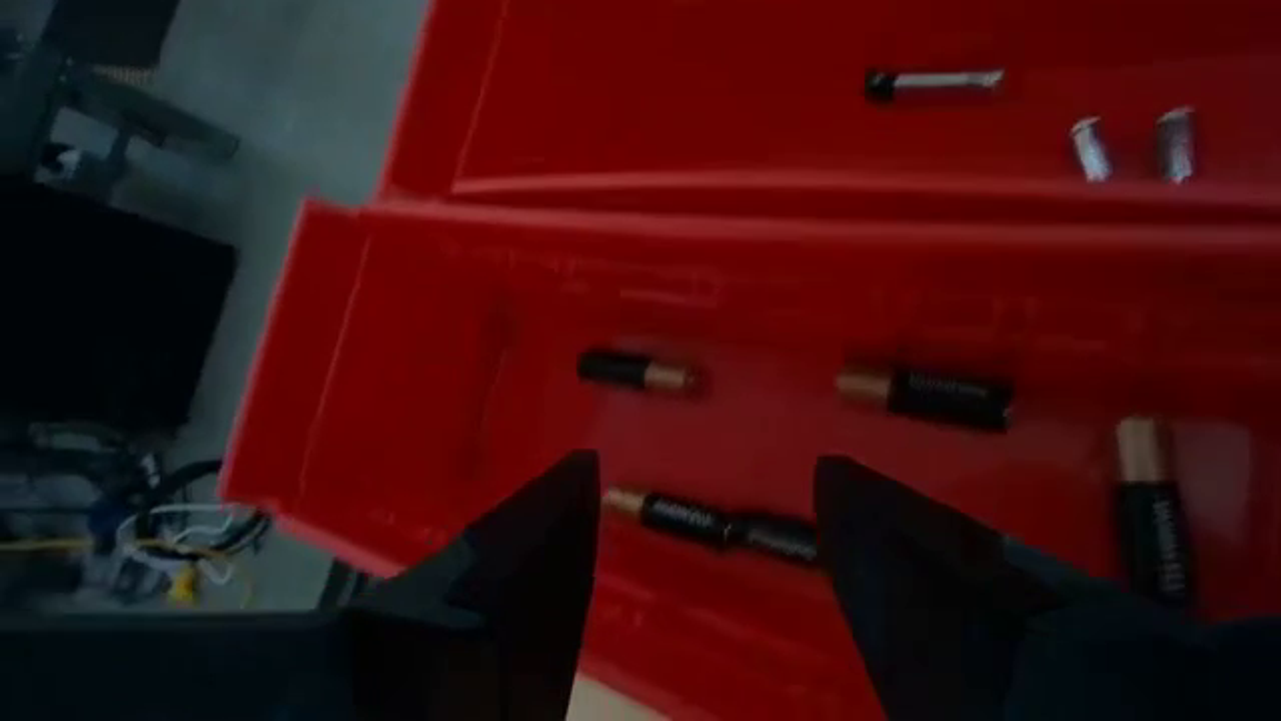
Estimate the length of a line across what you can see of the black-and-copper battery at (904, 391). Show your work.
Real size ~ 4.8 cm
Endpoints: (837, 381), (1008, 409)
Size in pixels = sqrt((1008 - 837)**2 + (409 - 381)**2) = 173 px
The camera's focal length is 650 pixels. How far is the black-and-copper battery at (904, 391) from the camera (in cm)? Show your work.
Distance from the camera = focal length * real size / size in pixels = 650 * 4.8 / 173 = 18.0 cm
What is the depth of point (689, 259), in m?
0.165
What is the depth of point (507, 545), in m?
0.070
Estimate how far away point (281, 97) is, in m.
2.123
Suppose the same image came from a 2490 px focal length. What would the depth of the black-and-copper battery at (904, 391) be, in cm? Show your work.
Distance from the camera = focal length * real size / size in pixels = 2490 * 4.8 / 173 = 69.1 cm
